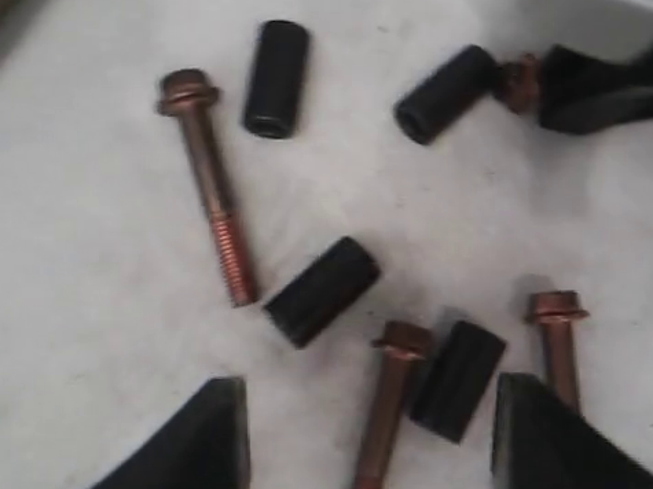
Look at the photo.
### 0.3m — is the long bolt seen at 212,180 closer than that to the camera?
Yes.

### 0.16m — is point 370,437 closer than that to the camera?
No.

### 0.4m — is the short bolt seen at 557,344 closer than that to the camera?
Yes.

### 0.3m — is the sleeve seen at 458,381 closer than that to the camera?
Yes.

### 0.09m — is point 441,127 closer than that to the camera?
No.

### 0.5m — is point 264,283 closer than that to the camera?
Yes.

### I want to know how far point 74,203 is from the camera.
About 0.214m.

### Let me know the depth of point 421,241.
About 0.222m.

